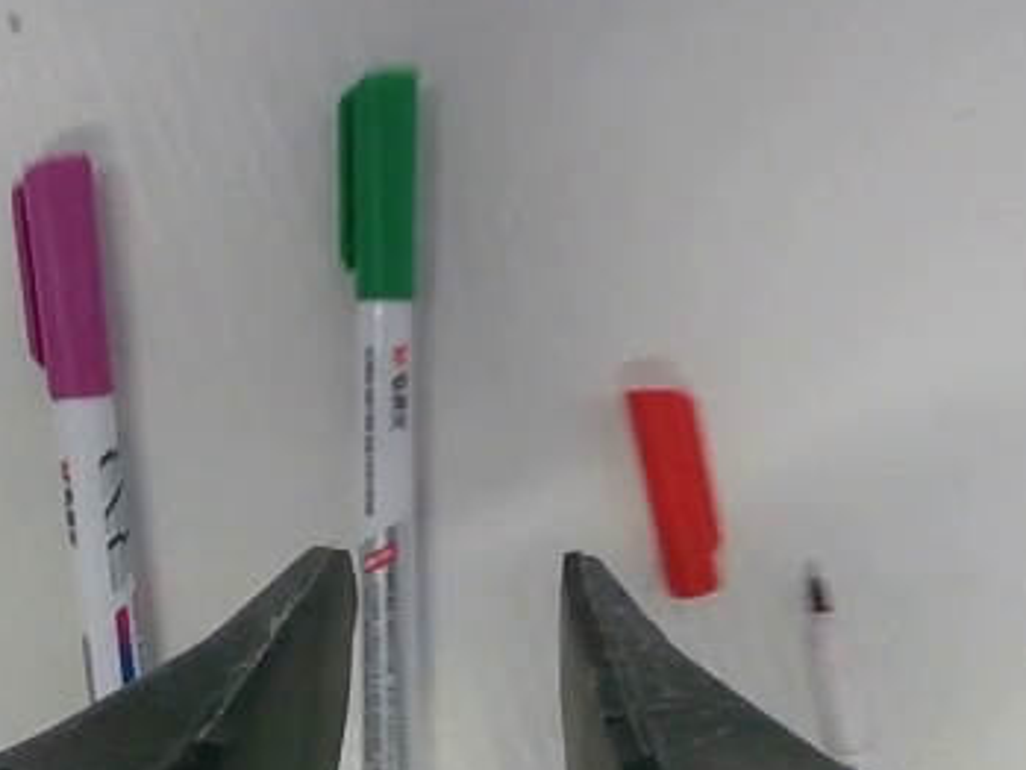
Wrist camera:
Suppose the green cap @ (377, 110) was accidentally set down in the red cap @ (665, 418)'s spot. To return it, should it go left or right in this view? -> Left.
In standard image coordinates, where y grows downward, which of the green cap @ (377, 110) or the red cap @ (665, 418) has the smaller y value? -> The green cap.
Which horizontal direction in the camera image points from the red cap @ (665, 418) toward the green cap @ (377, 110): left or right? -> Left.
